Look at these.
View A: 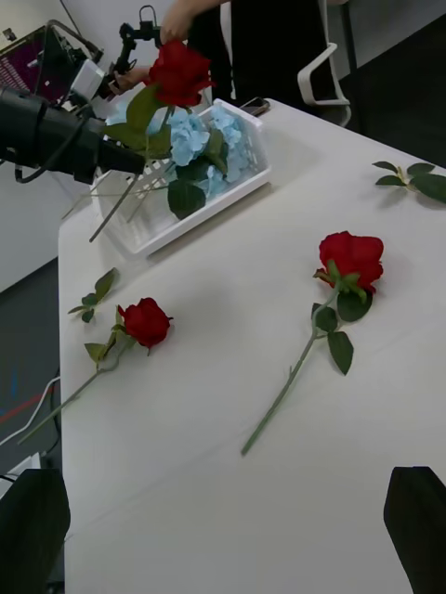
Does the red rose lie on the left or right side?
left
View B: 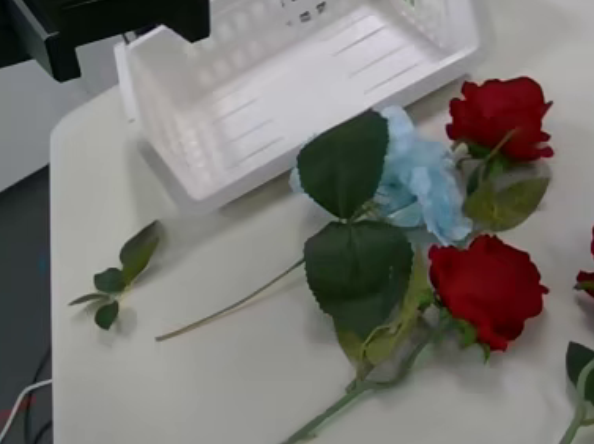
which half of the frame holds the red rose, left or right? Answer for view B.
right
